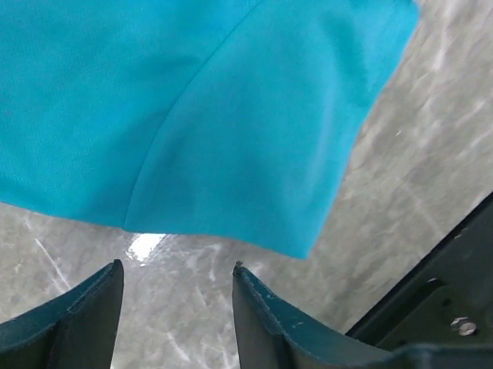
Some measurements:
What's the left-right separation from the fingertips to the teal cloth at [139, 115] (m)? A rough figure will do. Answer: Looks like 0.02 meters to the left.
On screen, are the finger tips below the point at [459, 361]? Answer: No.
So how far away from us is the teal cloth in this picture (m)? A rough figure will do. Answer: I'd say 0.19 meters.
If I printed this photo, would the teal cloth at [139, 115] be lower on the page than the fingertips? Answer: No.
